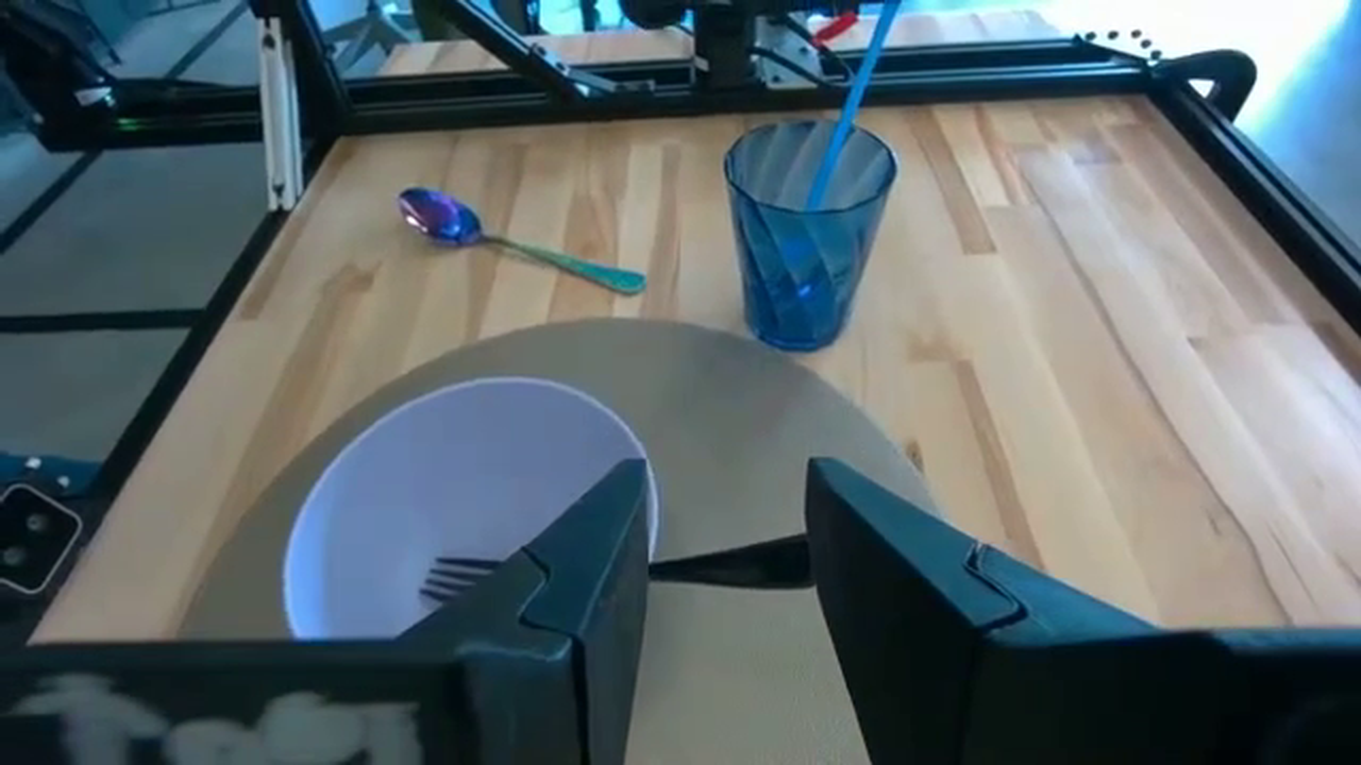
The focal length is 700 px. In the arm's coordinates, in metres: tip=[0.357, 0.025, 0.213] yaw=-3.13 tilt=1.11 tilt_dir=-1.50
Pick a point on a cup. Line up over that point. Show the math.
Cup: at (804, 245)
Spot straight below the gripper: below the picture
Error right in the picture ≈ 0.041 m
Error up in the picture ≈ 0.230 m
Picture right, in the arm's axes = (cos(yaw), sin(yaw)) = (cos(-3.13), sin(-3.13)) = (-1.000, -0.012)
Picture up, in the arm's axes = (-sin(yaw), cos(yaw)) = (0.012, -1.000)
Move = error right × picture right + error up × picture up = 0.041 × (-1.000, -0.012) + 0.230 × (0.012, -1.000) = (-0.038, -0.230) m
Target = tip + move = (0.357, 0.025) + (-0.038, -0.230) = (0.319, -0.205) m
Length of the move = √((-0.038)² + (-0.230)²) = 0.233 m
Lined up to begin with (within 0.02 m)? 0.233 ≥ 0.02, so no
